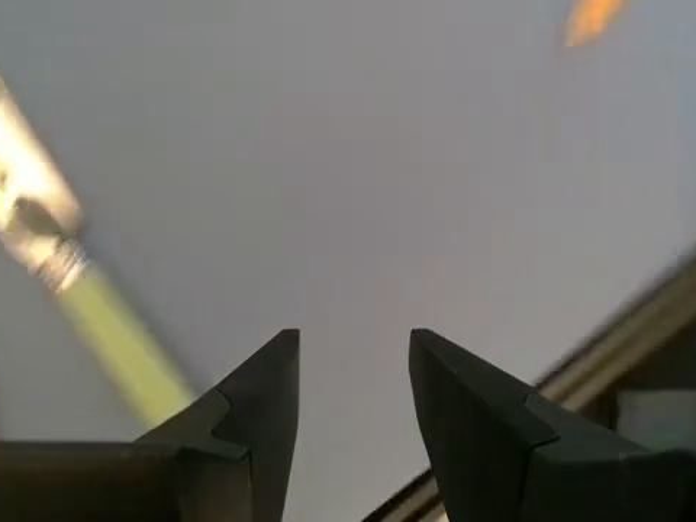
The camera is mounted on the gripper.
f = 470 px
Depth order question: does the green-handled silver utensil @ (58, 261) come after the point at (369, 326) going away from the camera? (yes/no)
no
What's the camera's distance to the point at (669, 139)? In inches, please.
Around 8 inches.
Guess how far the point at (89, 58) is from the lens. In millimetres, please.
Somewhere near 130 millimetres.
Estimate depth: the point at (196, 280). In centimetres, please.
Somewhere near 15 centimetres.
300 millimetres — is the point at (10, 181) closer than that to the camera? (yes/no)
yes
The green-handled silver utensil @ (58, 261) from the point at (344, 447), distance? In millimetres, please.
Estimated: 126 millimetres.
